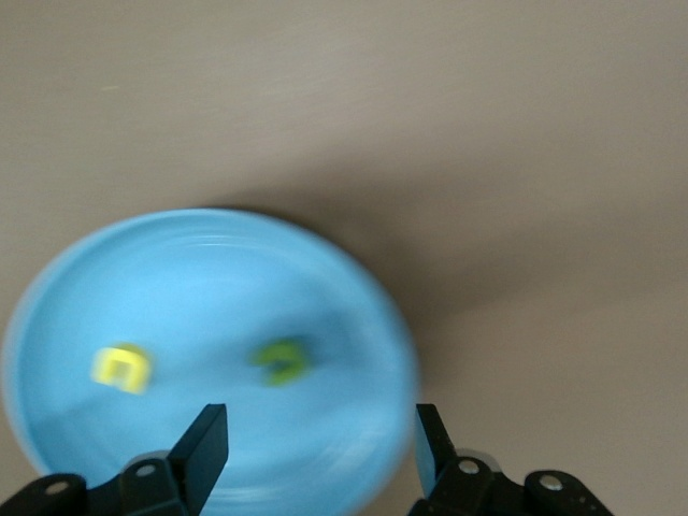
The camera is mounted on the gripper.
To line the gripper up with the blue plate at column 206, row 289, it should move 6 centimetres to the left and 4 centimetres up.
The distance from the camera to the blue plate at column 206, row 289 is 21 centimetres.
